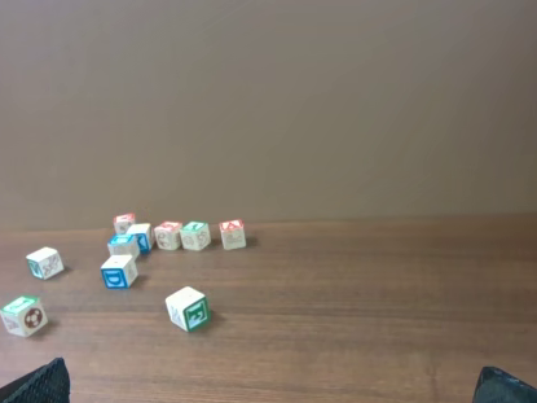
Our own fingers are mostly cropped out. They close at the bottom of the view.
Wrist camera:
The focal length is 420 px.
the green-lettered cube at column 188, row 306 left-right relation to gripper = Left
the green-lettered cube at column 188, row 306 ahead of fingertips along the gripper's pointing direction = 27 centimeters
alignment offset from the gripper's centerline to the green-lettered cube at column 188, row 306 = Left: 8 centimeters and down: 17 centimeters
